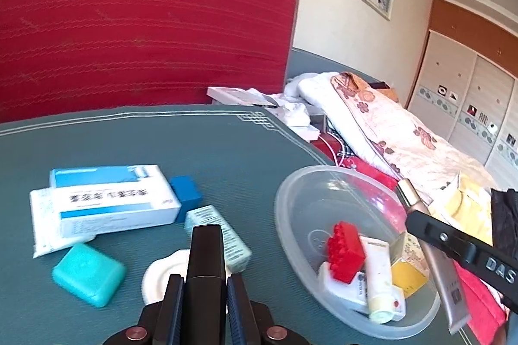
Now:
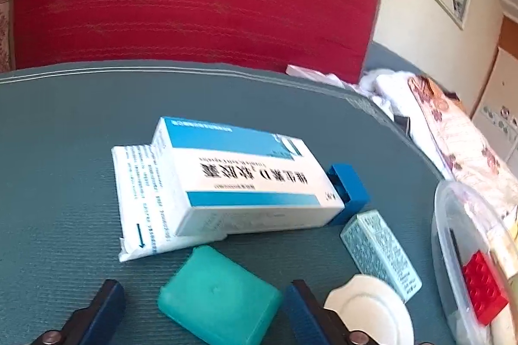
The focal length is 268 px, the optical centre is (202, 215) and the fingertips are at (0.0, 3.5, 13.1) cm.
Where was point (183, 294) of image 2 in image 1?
[64, 270]
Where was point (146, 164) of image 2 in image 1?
[48, 199]
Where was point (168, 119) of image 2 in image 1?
[57, 171]
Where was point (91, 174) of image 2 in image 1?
[23, 206]
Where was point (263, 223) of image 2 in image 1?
[113, 225]
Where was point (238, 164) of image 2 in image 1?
[94, 192]
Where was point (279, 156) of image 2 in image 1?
[129, 181]
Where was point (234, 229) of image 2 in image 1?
[95, 230]
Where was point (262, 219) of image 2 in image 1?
[111, 222]
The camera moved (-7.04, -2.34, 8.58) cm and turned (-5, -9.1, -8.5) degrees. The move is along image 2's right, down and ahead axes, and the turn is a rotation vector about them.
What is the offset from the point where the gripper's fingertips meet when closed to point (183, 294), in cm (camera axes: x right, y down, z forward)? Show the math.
Same point in image 1: (64, 270)
Lens distortion: too large to triangulate
Depth ≈ 11.2 cm
Right of the camera = (x - centre x) × depth / focal length = (183 - 202) × 11.2 / 268 = -0.8 cm
Down from the camera = (y - centre y) × depth / focal length = (294 - 215) × 11.2 / 268 = 3.3 cm
Offset = (right, down, depth) - fingertips = (-0.8, 3.3, 11.2) - (0.0, 3.5, 13.1) = (-0.8, -0.2, -1.9) cm
If I closed now, would that point be between the fingertips? yes
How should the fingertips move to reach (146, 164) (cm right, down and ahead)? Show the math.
Same point in image 1: (48, 199)
Lens distortion: too large to triangulate
Depth ≈ 15.2 cm
Right of the camera ≈ -3.3 cm
Down from the camera ≈ -3.0 cm
Offset = (right, down, depth) - fingertips = (-3.3, -3.0, 15.2) - (0.0, 3.5, 13.1) = (-3.3, -6.5, 2.1) cm
If I closed now, would that point be between the fingertips? no
